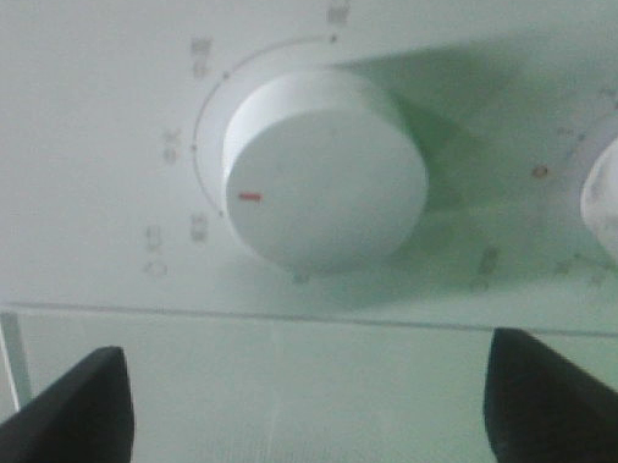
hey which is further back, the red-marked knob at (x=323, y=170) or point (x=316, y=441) point (x=316, y=441)
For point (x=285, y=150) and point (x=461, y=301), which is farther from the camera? point (x=461, y=301)
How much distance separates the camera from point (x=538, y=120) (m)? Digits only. 0.12
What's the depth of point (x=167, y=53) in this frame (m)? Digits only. 0.11
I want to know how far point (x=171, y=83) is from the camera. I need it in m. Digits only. 0.11
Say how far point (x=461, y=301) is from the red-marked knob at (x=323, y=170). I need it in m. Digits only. 0.06
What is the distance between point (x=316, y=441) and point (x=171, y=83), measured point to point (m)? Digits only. 0.11
